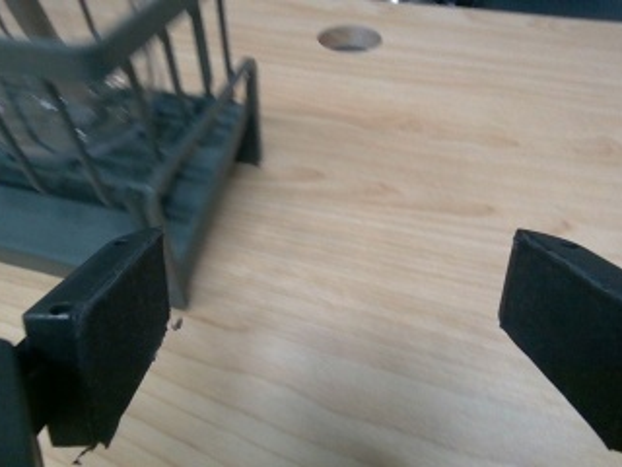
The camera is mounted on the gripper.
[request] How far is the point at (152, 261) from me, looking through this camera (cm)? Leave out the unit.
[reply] 8.4
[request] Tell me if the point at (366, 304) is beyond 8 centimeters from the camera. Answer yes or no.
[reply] Yes.
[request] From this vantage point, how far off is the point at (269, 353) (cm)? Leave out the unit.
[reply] 15.3
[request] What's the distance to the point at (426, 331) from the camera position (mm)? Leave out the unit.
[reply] 160
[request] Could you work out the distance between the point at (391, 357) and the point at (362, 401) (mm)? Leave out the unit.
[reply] 20
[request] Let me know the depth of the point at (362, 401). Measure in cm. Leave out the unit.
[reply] 14.2
